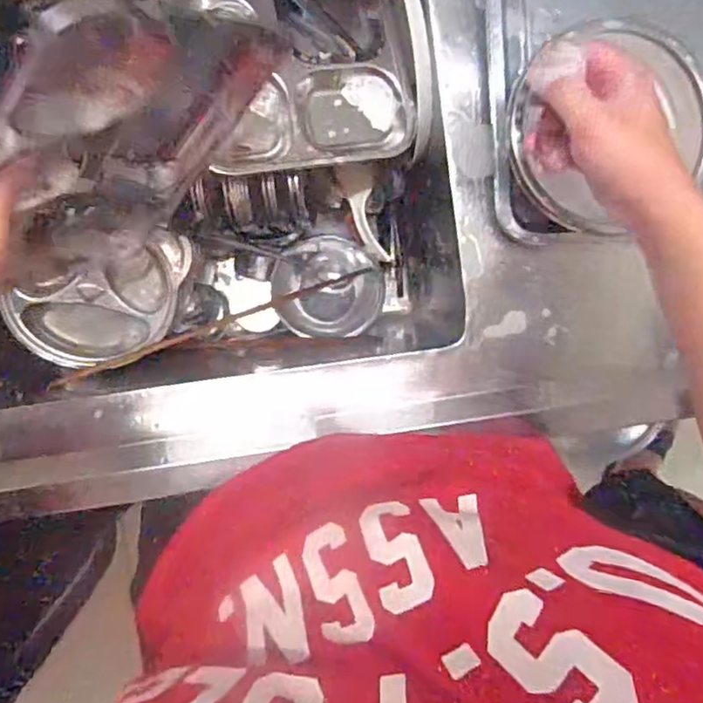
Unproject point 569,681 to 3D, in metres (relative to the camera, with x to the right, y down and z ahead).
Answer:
(0.076, 0.114, 0.242)

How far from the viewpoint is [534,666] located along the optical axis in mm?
252

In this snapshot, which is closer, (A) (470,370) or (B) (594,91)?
(B) (594,91)

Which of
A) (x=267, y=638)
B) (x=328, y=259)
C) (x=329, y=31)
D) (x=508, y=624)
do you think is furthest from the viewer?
(x=328, y=259)

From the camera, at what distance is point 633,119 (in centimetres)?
41.6

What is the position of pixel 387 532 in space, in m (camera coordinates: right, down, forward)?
(0.018, 0.087, 0.330)

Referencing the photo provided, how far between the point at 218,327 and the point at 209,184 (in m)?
0.225

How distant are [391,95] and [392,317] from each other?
1.072ft

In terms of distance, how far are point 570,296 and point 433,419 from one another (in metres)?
0.179

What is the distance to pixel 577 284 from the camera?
621 mm

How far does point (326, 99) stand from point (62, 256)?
0.301 metres

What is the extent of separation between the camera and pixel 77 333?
2.431 feet

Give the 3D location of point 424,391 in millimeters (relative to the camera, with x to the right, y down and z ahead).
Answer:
(71, 35, 641)

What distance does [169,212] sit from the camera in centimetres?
61.0

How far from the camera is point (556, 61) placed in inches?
16.71

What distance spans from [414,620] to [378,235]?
60.9 cm

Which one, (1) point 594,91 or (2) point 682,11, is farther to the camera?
(2) point 682,11

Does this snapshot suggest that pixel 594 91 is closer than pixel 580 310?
Yes

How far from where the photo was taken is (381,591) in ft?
1.017

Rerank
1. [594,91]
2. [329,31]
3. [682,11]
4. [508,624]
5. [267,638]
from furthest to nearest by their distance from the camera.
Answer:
[329,31], [682,11], [594,91], [267,638], [508,624]

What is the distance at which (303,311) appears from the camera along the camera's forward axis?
2.604 feet

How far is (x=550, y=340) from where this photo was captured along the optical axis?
640 millimetres

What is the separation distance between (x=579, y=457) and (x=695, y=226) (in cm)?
29.6
